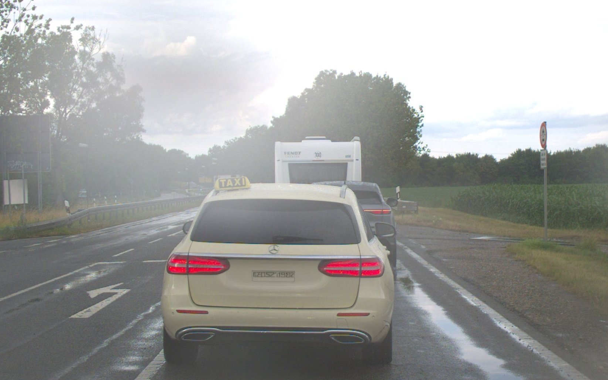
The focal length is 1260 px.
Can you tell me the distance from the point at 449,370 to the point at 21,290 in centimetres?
947

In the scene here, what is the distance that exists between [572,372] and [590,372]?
18 centimetres

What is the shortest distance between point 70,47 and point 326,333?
62.9 m

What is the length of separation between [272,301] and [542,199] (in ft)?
162

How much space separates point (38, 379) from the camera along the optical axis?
31.7 ft

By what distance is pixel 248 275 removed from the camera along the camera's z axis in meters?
9.25

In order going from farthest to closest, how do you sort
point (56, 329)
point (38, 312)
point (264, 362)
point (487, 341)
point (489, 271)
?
point (489, 271)
point (38, 312)
point (56, 329)
point (487, 341)
point (264, 362)

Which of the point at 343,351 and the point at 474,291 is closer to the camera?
the point at 343,351

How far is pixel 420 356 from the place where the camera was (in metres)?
11.0

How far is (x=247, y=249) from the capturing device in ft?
30.1

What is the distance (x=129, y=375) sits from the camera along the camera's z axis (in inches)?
386

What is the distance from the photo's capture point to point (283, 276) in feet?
30.4

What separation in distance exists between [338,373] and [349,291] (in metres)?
0.81

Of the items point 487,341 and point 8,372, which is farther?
point 487,341

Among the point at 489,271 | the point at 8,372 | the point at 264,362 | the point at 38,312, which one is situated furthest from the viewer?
the point at 489,271

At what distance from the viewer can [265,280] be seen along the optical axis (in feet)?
30.3

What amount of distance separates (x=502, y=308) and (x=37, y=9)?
44.9m

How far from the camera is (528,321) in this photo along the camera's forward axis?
13.6 m

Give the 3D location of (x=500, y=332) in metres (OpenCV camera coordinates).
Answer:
(1.97, 1.42, 12.71)

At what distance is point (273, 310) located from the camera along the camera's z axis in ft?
30.0

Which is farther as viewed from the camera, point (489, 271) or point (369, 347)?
point (489, 271)

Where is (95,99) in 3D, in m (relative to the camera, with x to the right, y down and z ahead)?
(-12.25, -5.25, 74.33)

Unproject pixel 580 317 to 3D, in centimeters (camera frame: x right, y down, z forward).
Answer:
(326, 149, 1493)
